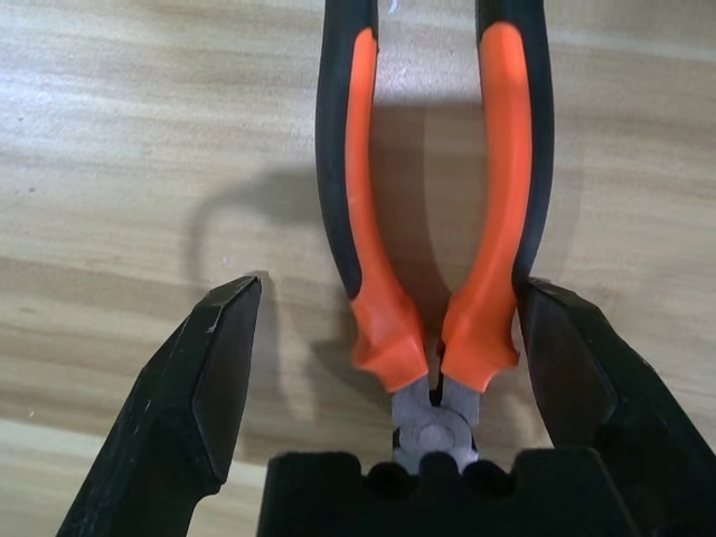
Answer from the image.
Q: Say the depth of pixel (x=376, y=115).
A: About 118 millimeters
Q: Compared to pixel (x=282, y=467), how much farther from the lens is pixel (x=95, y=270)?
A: About 69 millimeters
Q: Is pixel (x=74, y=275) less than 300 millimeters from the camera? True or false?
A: True
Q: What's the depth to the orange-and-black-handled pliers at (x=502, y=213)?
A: About 105 millimeters
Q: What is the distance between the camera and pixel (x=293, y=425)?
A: About 133 millimeters
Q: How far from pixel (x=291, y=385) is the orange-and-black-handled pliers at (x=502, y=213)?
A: About 76 millimeters
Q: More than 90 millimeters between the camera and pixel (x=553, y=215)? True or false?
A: True
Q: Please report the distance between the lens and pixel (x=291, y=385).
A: About 130 millimeters
